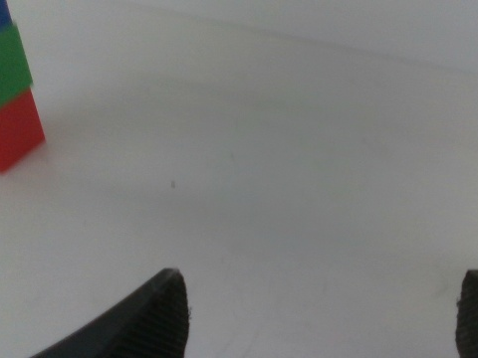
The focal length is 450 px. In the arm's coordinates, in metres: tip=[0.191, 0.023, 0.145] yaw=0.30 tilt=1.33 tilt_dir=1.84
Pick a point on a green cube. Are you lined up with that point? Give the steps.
Green cube: pixel (3, 70)
Going straight down, the gripper lands: below the image
Offset right in the image ≈ -0.213 m
Offset up in the image ≈ 0.225 m
Image right, in the arm's axes = (cos(yaw), sin(yaw)) = (cos(0.30), sin(0.30)) = (0.955, 0.296)
Image up, in the arm's axes = (-sin(yaw), cos(yaw)) = (-0.296, 0.955)
Move = offset right × image right + offset up × image up = -0.213 × (0.955, 0.296) + 0.225 × (-0.296, 0.955) = (-0.270, 0.152) m
New position = tip + move = (0.191, 0.023) + (-0.270, 0.152) = (-0.079, 0.175) m
Distance to move = √((-0.270)² + 0.152²) = 0.310 m
Lined up (within 0.02 m)? 0.310 ≥ 0.02, so no
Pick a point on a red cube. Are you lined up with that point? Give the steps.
Red cube: pixel (12, 131)
Going straight down, the gripper lands: below the image
Offset right in the image ≈ -0.217 m
Offset up in the image ≈ 0.223 m
Image right, in the arm's axes = (cos(yaw), sin(yaw)) = (cos(0.30), sin(0.30)) = (0.955, 0.296)
Image up, in the arm's axes = (-sin(yaw), cos(yaw)) = (-0.296, 0.955)
Move = offset right × image right + offset up × image up = -0.217 × (0.955, 0.296) + 0.223 × (-0.296, 0.955) = (-0.273, 0.149) m
New position = tip + move = (0.191, 0.023) + (-0.273, 0.149) = (-0.082, 0.172) m
Distance to move = √((-0.273)² + 0.149²) = 0.311 m
Lined up (within 0.02 m)? 0.311 ≥ 0.02, so no
